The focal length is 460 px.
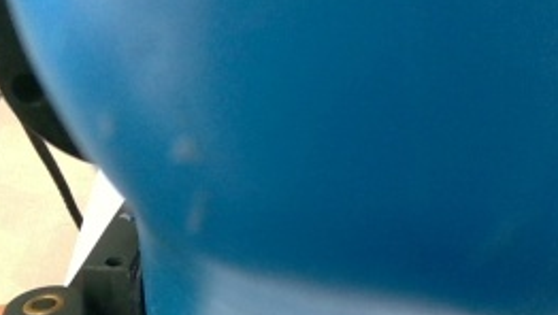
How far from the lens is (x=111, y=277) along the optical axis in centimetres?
7.4

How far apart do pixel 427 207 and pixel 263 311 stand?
0.074 feet

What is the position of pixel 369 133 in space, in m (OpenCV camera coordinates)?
(0.007, -0.002, 0.040)

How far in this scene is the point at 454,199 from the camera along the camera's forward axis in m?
0.042

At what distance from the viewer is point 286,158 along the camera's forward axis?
4.1 centimetres

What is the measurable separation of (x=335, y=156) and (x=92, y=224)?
13.04 inches

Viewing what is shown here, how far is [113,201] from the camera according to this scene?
35.6cm

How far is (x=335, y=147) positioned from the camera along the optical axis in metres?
0.040

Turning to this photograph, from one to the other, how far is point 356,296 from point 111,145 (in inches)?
1.16

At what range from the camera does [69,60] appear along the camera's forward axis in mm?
42

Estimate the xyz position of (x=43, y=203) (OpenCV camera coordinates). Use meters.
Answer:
(-0.393, 0.076, 0.736)

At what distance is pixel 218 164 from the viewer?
0.138ft

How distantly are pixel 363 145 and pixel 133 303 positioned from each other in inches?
2.09

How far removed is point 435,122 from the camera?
39 mm

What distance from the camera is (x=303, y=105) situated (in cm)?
3.9

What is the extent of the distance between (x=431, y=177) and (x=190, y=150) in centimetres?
2.1

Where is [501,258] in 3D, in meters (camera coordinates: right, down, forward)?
(0.021, 0.010, 0.046)

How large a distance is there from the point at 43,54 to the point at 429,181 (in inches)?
1.52
